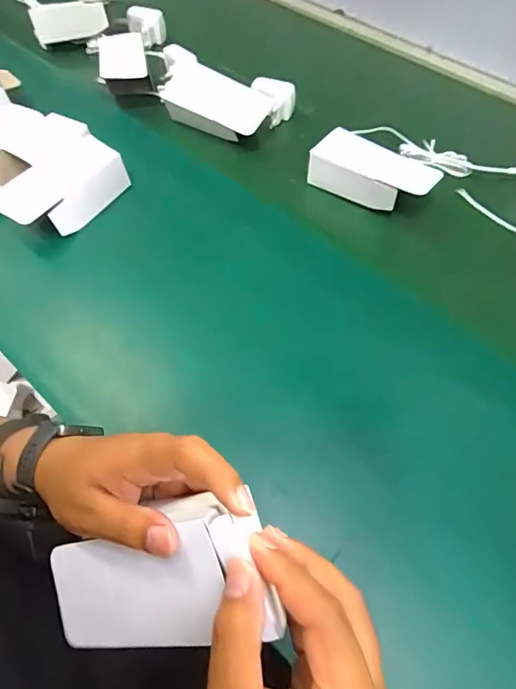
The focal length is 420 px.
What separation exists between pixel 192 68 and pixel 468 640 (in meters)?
0.745

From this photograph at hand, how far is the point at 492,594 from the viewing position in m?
0.357

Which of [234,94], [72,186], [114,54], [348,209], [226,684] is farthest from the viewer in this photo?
[114,54]

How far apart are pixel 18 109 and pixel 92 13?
0.260 meters

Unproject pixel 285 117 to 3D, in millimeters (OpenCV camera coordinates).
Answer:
(37, -316, 621)

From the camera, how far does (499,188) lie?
1.896 feet

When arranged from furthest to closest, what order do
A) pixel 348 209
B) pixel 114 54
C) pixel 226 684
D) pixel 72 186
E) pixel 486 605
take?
pixel 114 54 → pixel 348 209 → pixel 72 186 → pixel 486 605 → pixel 226 684

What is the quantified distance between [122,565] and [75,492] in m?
0.051

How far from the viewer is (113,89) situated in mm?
671

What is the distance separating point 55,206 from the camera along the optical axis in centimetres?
47.6

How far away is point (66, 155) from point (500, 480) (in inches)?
23.56

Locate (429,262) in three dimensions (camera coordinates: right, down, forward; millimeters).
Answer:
(195, -92, 501)

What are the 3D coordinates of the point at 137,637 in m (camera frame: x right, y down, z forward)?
(-0.069, 0.167, 0.224)

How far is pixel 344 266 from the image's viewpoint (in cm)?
51.9

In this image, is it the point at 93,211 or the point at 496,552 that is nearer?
the point at 496,552

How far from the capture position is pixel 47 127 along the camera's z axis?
1.785ft

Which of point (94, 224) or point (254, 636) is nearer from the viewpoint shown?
point (254, 636)

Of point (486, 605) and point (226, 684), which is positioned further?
point (486, 605)

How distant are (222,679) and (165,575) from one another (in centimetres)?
6.4

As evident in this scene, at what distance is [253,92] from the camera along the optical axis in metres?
0.593

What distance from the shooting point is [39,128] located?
54.2 centimetres

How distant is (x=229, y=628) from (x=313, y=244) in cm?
43.2

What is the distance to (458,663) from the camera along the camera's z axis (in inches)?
12.85
